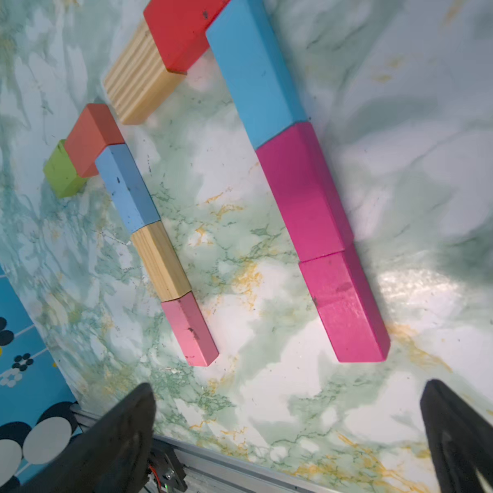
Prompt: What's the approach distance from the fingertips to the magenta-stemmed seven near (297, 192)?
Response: 6.9cm

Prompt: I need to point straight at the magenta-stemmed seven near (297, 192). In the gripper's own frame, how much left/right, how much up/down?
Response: 0.7cm to the right; 4.7cm up

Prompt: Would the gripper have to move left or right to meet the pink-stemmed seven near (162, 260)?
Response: Left

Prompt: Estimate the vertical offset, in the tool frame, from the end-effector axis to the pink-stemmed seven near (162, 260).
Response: 2.2cm down

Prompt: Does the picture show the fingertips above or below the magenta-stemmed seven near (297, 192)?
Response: Below

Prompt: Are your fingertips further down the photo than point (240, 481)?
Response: No

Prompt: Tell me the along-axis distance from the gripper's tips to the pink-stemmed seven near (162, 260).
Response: 12.5cm

